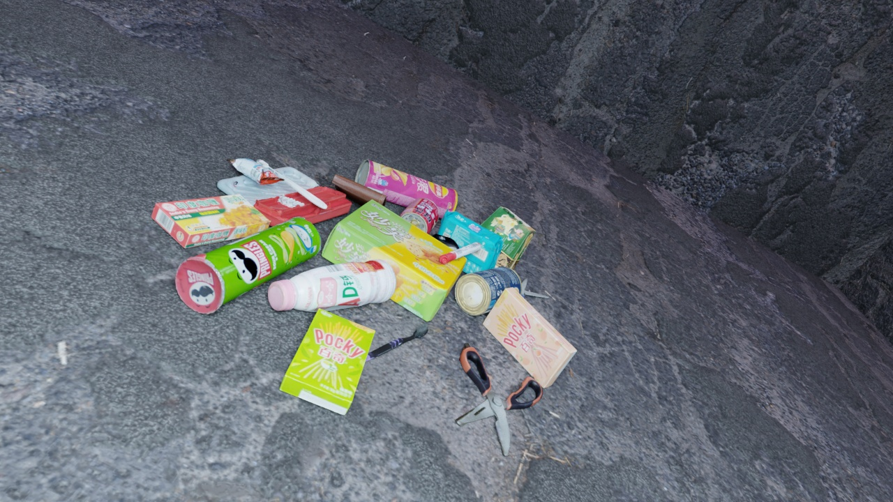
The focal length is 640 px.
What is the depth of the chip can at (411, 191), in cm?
134.0
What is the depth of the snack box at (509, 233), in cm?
129.9
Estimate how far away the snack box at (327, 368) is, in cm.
81.5
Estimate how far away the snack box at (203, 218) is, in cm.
94.4
